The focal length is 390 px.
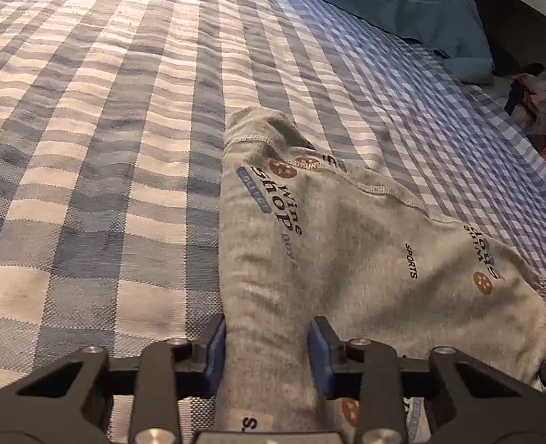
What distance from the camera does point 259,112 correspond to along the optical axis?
24.8cm

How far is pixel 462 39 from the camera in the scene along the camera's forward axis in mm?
946

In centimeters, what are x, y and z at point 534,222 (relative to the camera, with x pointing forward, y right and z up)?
(46.7, 37.7, 0.3)

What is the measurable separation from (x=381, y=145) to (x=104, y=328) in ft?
1.03

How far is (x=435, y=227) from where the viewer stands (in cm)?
24.4

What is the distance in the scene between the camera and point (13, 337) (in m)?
0.12

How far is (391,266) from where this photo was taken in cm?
20.5

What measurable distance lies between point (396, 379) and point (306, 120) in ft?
0.96

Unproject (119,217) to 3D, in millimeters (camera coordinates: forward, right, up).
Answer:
(184, -77, 3)

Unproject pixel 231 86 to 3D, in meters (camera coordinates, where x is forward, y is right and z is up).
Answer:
(0.329, -0.037, 0.120)

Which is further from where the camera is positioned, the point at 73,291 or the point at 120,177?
the point at 120,177

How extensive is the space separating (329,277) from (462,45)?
1.07m

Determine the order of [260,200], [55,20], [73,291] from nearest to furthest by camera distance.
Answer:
[73,291], [260,200], [55,20]

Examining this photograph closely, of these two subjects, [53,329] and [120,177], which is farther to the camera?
[120,177]

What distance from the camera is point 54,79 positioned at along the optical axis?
0.24 metres

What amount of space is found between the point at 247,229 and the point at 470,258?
155 millimetres

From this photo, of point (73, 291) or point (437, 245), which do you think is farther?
point (437, 245)

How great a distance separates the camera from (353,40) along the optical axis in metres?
0.64

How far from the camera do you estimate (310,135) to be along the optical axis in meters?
0.33

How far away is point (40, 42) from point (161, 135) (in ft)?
0.53

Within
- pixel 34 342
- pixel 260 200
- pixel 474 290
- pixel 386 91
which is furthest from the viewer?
pixel 386 91

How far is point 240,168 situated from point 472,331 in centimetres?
16.5

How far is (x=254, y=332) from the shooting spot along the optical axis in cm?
14.5
